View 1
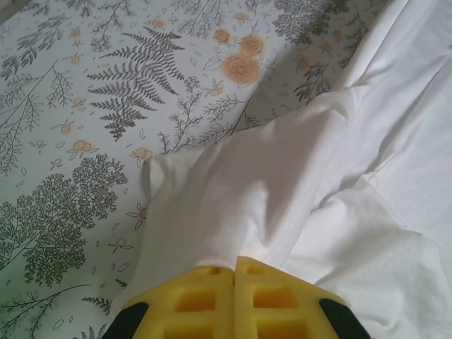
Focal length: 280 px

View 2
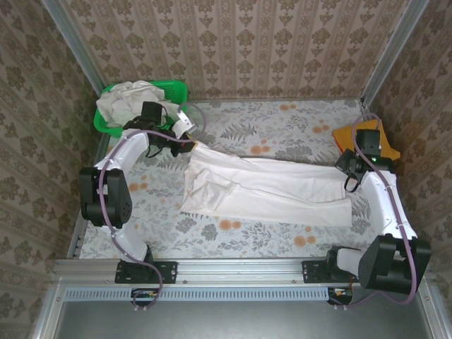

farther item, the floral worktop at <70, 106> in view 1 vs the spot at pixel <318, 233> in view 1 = floral worktop at <70, 106> in view 1
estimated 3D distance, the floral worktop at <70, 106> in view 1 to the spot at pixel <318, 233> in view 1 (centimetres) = 27.4
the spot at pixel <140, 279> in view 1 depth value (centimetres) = 22.1
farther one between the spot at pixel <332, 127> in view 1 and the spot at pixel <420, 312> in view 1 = spot at pixel <420, 312> in view 1
